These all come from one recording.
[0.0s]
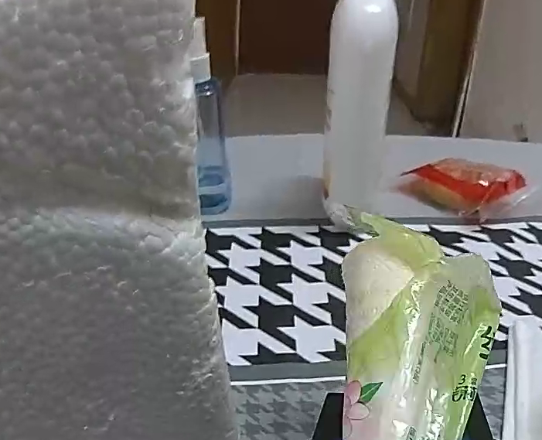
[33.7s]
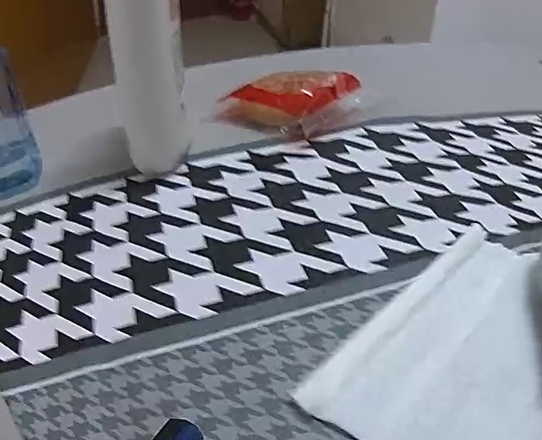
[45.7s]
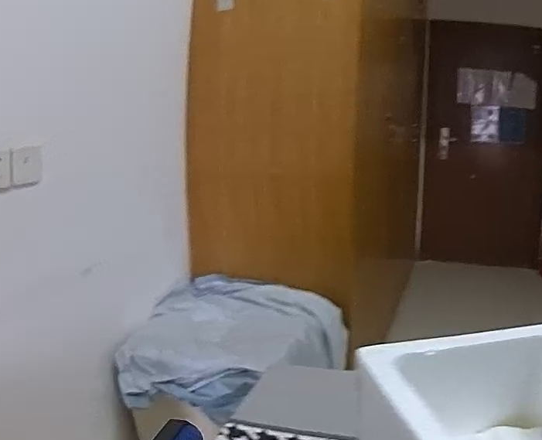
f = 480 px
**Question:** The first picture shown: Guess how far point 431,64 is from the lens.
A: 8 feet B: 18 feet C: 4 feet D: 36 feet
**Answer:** A

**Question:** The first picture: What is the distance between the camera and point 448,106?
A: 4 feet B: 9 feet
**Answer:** B

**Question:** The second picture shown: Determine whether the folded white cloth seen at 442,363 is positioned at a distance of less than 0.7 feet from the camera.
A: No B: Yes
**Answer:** B

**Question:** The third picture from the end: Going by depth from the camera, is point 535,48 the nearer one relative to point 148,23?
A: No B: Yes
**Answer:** A

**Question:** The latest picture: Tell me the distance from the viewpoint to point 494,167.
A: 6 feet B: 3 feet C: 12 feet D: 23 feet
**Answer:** C

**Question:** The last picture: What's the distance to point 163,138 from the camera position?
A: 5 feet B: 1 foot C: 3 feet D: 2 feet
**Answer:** A

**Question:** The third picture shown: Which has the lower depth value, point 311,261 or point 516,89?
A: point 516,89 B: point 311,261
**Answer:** B

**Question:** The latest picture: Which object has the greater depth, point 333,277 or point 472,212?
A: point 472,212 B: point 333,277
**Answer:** A

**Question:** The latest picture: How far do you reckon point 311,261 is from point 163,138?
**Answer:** 2 feet

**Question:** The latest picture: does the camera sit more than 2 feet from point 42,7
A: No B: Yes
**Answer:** B

